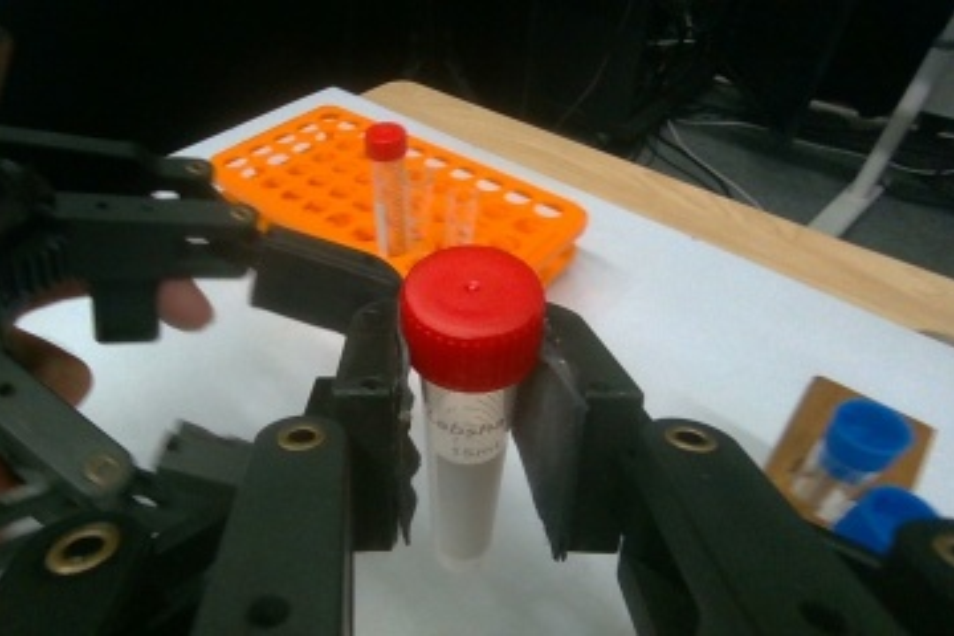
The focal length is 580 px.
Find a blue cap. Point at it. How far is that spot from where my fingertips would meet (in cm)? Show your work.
Where the fingertips would meet: pixel (450, 350), depth ~ 11.2 cm
Blue cap: pixel (867, 441), depth ~ 14.2 cm
Ahead = object depth - fingertip depth = 14.2 - 11.2 = 3.0 cm
Right of the fingertips ~ 10.6 cm
Down from the fingertips ~ 2.4 cm
Distance = sqrt(ahead**2 + right**2 + down**2) = sqrt(3.0**2 + 10.6**2 + 2.4**2) = 11.3 cm
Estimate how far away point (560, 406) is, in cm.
7.7
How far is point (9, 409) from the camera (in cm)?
9.5
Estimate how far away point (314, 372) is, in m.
0.325
